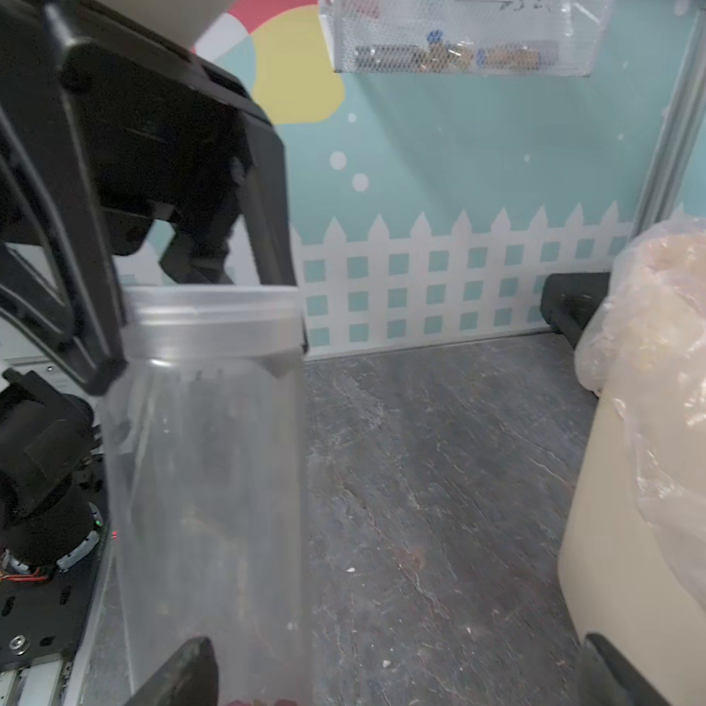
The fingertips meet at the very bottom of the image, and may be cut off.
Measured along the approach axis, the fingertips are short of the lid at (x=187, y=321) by 4.8 cm.
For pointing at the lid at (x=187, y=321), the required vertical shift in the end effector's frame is up.
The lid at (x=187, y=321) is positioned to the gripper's left.
